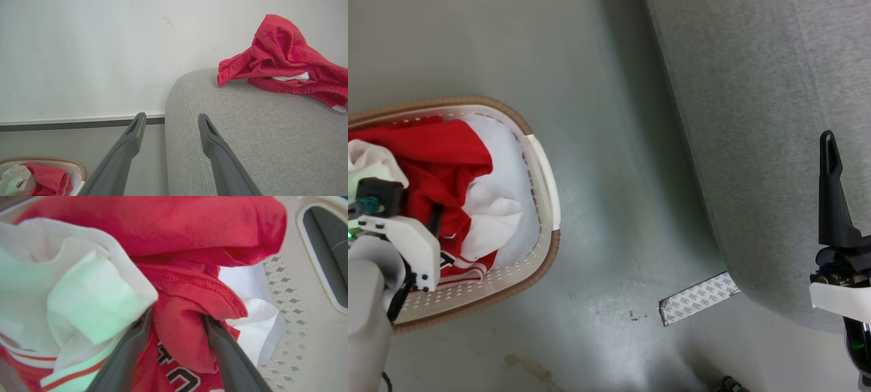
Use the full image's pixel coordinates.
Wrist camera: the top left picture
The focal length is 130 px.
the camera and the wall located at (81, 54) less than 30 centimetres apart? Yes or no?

no

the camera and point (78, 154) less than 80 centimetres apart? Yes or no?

yes

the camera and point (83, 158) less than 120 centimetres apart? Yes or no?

yes

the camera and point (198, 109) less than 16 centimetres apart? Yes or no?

no

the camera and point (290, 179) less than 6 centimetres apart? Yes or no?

no

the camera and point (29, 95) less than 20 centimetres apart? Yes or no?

no

